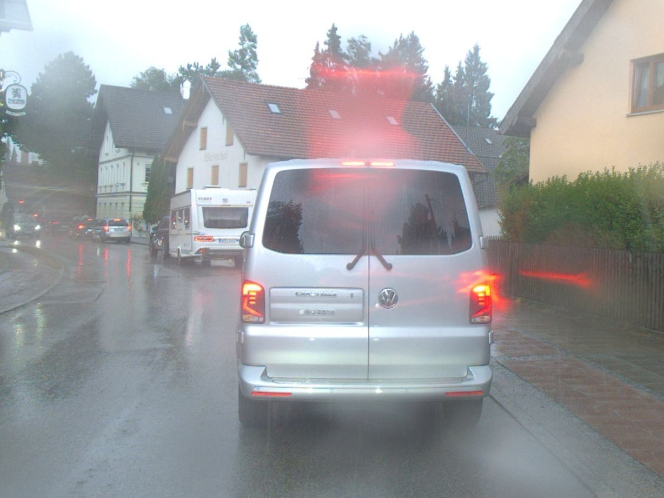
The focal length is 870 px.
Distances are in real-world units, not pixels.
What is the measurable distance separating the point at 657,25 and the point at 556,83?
340 cm

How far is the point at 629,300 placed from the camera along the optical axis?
40.7 feet

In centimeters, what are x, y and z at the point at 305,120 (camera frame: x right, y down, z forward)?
(-156, -707, 5033)

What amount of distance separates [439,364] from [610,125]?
1567 centimetres

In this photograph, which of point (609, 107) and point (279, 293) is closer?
point (279, 293)

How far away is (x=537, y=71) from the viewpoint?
21.5 metres

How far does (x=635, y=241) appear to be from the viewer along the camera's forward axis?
1254 cm

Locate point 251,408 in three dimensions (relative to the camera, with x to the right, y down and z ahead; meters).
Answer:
(-0.53, 1.00, 5.82)

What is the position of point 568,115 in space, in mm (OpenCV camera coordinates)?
(5887, -3169, 21471)

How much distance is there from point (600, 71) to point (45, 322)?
13676 mm

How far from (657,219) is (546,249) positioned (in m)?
3.72

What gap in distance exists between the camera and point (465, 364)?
19.5 ft

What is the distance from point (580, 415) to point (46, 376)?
5350 millimetres

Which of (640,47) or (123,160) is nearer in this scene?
(640,47)

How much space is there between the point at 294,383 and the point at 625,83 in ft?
52.7

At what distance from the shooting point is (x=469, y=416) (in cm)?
589

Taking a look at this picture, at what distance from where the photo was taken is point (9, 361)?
1025 cm

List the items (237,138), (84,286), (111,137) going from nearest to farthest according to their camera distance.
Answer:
(84,286)
(237,138)
(111,137)

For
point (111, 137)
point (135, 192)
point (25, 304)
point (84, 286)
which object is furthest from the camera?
point (111, 137)

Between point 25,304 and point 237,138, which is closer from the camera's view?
point 25,304

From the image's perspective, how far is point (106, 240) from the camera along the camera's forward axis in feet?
174

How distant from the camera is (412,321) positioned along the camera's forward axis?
19.5 ft

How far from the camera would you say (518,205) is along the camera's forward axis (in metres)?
16.9
